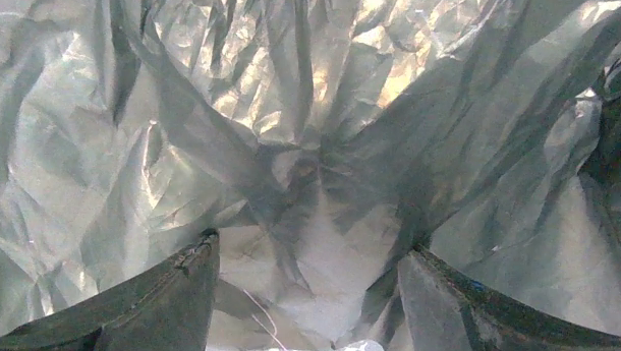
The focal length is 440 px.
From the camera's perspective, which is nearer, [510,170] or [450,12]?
[450,12]

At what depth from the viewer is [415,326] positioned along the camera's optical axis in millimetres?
123

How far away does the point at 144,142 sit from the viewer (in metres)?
0.144

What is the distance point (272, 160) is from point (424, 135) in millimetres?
46

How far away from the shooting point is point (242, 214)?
15.0cm

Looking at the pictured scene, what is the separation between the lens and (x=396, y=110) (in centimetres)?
12.4

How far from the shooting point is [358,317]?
0.556 ft

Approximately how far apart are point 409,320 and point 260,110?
0.078m

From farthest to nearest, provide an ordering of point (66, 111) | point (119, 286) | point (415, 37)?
point (66, 111), point (415, 37), point (119, 286)

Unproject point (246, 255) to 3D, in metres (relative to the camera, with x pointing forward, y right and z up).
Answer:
(0.158, -0.023, -0.029)

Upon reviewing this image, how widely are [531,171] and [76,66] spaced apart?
0.471 ft

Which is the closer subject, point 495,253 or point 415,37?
point 415,37

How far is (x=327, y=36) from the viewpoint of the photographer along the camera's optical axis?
4.84 inches

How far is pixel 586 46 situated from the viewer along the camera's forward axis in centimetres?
11.7

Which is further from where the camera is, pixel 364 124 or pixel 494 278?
pixel 494 278

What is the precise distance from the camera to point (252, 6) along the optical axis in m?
0.123

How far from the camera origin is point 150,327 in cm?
8.7

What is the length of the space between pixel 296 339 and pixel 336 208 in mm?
69

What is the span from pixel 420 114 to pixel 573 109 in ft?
0.148

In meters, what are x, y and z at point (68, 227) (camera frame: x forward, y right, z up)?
(0.160, -0.088, -0.019)

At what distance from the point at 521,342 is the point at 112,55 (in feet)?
0.420

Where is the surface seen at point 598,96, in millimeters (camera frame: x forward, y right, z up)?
(126, 83, 23)

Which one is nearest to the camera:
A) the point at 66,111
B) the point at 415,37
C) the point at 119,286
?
the point at 119,286
